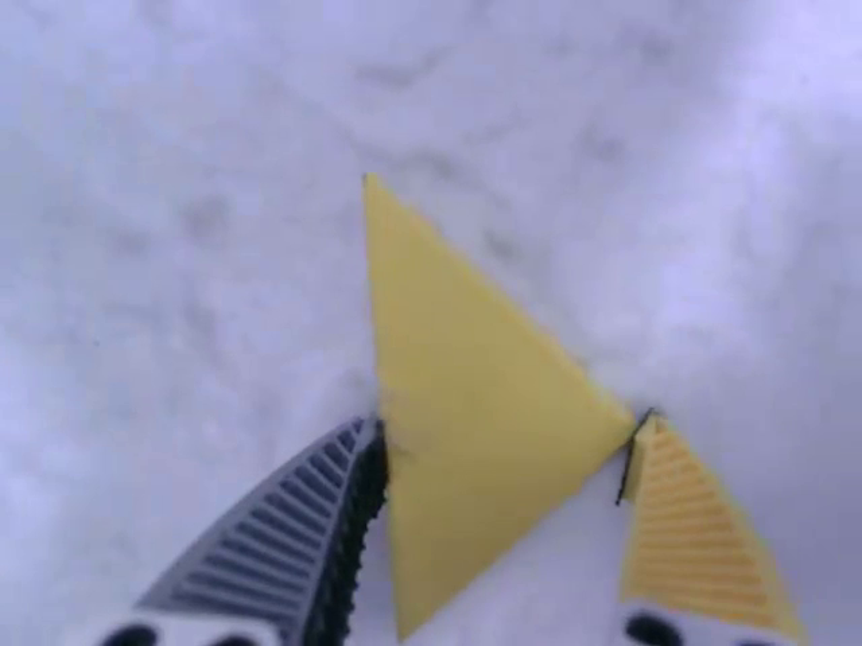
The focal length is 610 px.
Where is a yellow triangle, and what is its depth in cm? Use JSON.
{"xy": [501, 427], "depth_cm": 11.8}
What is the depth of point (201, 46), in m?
0.103
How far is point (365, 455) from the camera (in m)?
0.110
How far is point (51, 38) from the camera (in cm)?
10.4
